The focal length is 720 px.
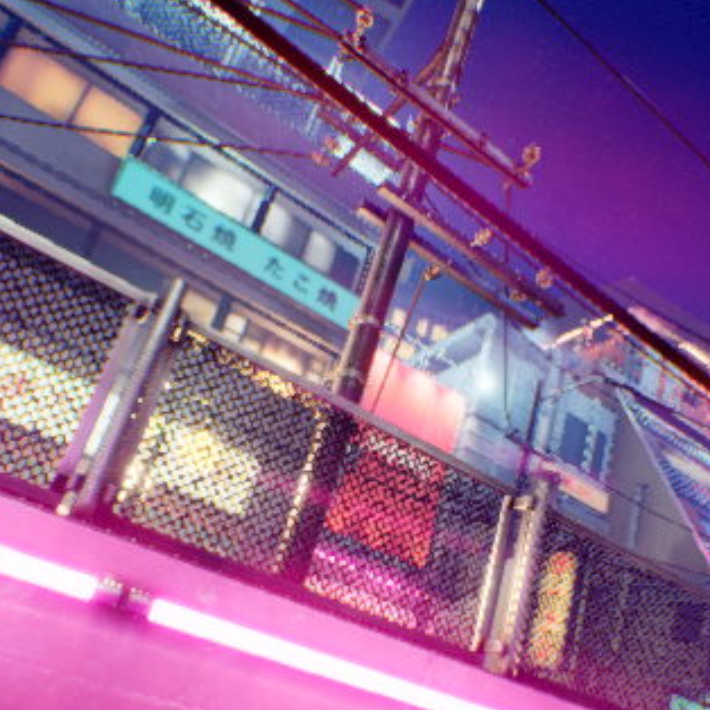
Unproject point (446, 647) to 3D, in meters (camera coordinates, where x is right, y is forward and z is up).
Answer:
(0.54, 3.99, -1.72)

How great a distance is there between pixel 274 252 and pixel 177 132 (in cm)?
323

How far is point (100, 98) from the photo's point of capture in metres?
16.3

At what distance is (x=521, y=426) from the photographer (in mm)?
20401

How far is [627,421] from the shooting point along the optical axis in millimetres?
25199

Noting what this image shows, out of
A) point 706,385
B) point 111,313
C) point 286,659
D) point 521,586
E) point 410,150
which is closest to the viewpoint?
point 410,150

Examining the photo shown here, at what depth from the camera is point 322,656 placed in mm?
2893

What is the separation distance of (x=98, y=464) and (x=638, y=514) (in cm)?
2217

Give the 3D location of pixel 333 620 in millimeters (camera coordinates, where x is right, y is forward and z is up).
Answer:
(-96, 3191, -1233)

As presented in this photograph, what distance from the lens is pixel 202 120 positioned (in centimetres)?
1664

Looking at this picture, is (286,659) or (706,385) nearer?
(706,385)

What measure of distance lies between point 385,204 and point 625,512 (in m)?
12.8

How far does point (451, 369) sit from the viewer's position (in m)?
23.7

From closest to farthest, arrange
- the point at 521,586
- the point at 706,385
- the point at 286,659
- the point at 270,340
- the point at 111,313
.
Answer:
the point at 706,385 < the point at 286,659 < the point at 521,586 < the point at 111,313 < the point at 270,340

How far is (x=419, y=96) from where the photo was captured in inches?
231

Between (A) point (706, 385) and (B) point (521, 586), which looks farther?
(B) point (521, 586)

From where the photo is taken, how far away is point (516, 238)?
6.05 ft

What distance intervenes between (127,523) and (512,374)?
60.2 ft

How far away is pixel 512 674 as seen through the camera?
391 cm

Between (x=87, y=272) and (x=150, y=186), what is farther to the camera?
(x=150, y=186)

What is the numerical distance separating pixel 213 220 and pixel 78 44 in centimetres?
405

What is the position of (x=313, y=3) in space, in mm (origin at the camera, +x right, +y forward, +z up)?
(-1367, 29330, 12487)

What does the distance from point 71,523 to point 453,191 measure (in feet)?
6.48
